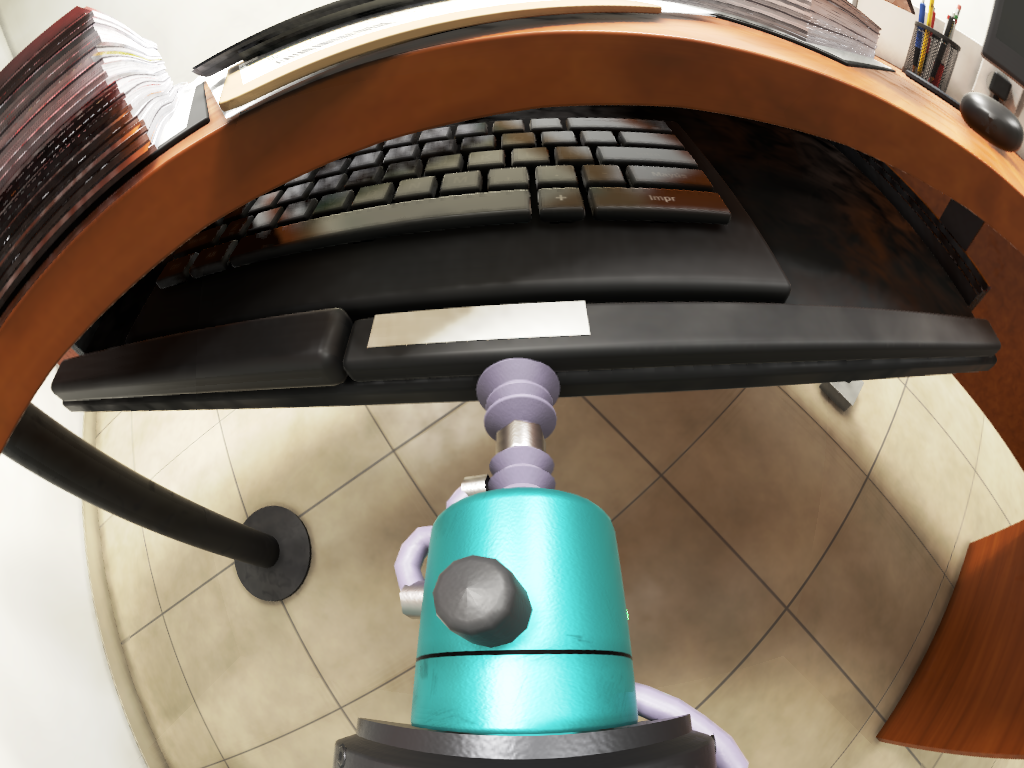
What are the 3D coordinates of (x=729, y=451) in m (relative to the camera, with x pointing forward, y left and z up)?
(0.772, -0.469, -0.145)

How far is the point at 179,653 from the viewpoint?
1.888 ft

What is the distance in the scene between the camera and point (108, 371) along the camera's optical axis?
119 millimetres

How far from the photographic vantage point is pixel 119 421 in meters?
0.950

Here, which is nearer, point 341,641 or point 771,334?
point 771,334

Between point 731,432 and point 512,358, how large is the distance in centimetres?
84.5

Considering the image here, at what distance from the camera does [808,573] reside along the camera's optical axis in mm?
607

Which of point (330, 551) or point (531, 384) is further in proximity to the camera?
point (330, 551)

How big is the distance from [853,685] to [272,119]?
3.648ft

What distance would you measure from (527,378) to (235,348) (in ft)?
0.326

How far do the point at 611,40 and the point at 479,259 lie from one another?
8.2 centimetres

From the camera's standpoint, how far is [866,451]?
0.720 meters

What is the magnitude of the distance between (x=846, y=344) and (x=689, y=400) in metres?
0.795

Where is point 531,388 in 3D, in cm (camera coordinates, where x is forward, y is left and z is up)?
(10.9, -0.5, -0.1)

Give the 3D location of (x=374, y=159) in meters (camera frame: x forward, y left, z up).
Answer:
(0.166, 0.067, 0.109)

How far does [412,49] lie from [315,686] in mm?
920

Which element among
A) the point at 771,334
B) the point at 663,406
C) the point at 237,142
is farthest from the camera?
the point at 663,406

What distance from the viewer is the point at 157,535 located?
0.738m

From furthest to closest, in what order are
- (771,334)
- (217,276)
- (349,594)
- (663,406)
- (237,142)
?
(663,406)
(349,594)
(217,276)
(771,334)
(237,142)

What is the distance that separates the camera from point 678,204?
0.420 ft

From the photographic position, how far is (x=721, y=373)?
4.56 inches

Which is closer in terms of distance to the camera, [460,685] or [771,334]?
[460,685]

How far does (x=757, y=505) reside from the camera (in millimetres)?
702
